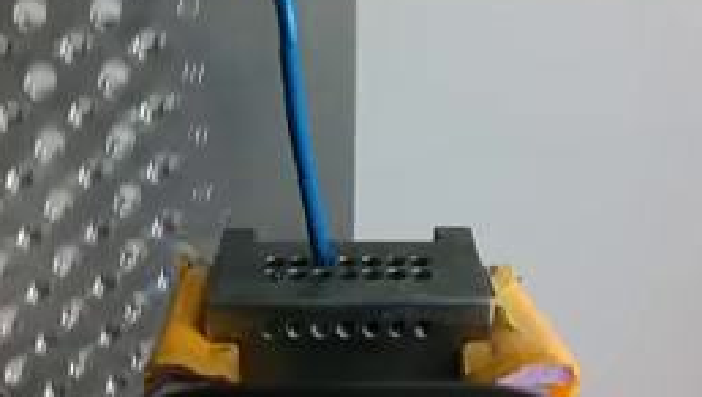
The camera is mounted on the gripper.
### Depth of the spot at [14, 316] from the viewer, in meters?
Around 0.261 m.

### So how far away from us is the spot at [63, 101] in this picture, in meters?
0.234 m from the camera.

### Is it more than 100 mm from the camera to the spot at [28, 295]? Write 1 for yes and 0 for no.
1

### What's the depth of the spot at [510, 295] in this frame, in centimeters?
Roughly 13.9 cm from the viewpoint.

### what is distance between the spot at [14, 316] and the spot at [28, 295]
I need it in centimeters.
Straight line: 1.0 cm.

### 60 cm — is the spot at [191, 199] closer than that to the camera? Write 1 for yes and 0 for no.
1

